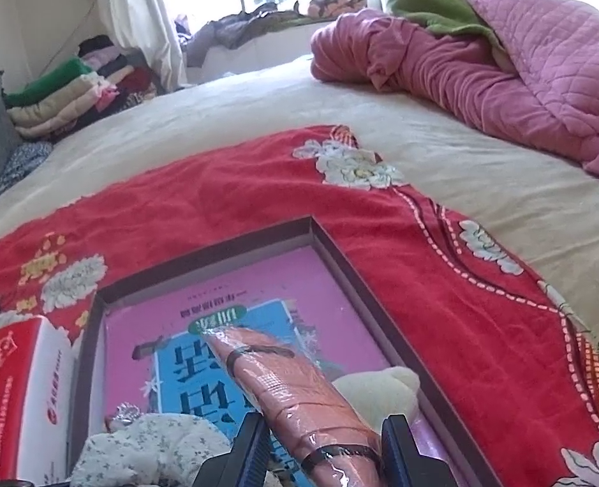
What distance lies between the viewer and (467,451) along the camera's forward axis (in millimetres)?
167

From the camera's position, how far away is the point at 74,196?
74.7 cm

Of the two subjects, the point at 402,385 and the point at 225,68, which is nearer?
the point at 402,385

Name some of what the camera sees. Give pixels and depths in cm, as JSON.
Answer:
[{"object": "pink roll", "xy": [312, 416], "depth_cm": 10.4}, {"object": "tray", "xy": [388, 320], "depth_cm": 24.7}]

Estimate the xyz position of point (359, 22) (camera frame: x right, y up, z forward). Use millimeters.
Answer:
(148, 621, 958)

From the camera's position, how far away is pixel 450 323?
0.258m

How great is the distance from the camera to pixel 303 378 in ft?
0.412

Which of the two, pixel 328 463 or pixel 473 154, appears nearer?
pixel 328 463

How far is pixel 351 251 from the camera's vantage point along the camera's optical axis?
36.0 centimetres

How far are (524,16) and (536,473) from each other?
949mm

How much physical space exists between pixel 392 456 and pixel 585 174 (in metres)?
0.555

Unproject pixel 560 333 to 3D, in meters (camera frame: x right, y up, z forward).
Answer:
(0.186, -0.056, 0.232)

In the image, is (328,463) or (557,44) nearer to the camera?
(328,463)

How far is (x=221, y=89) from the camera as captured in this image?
1416 millimetres

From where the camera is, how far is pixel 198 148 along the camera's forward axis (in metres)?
0.787

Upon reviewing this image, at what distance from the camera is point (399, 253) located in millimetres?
345

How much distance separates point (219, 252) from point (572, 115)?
21.11 inches
